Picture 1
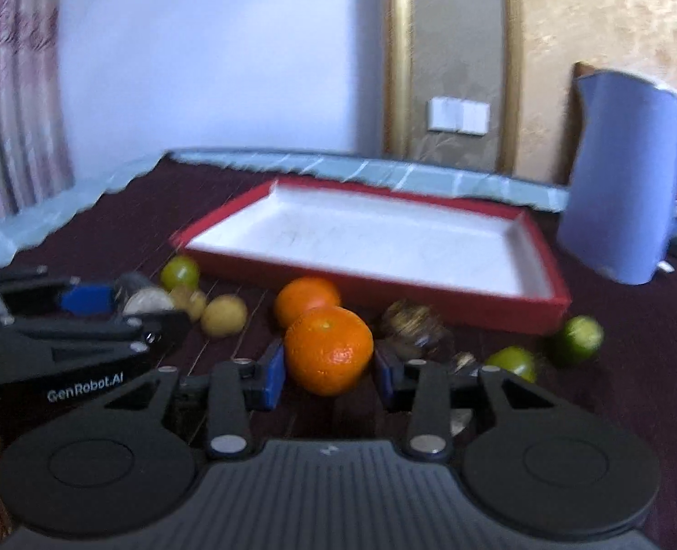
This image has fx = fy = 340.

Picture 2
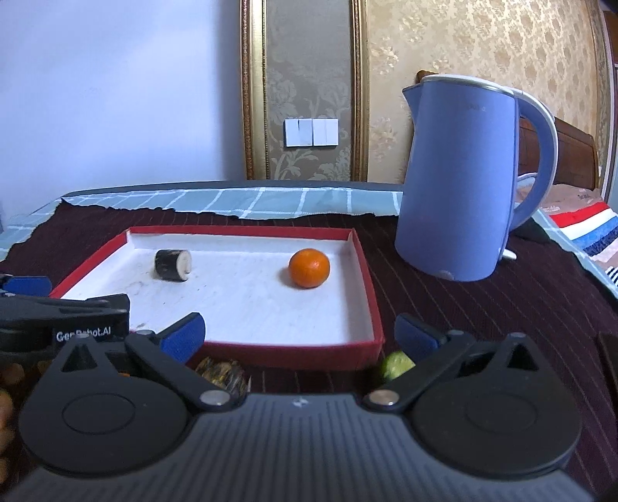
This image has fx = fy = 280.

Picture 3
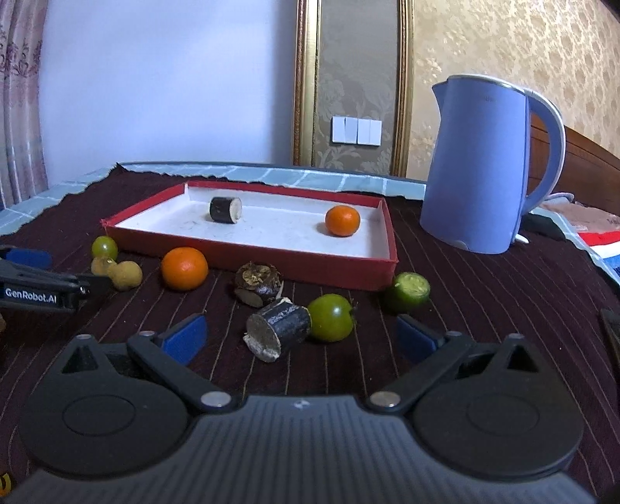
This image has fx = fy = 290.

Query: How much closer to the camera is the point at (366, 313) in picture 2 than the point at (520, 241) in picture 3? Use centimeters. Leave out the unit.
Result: 10.1
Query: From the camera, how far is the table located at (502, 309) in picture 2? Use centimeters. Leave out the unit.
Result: 24.4
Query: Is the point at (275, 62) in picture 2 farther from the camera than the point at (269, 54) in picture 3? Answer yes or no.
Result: no
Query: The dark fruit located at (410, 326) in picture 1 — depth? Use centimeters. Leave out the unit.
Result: 20.8
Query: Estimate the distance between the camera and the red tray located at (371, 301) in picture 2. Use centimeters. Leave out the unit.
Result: 23.2
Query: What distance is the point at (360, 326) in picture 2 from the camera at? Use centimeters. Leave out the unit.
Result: 23.8
